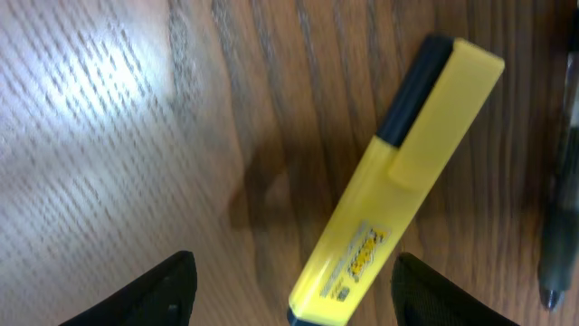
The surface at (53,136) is 0.0 cm above the tabletop.
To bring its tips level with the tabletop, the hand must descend 2.0 cm.
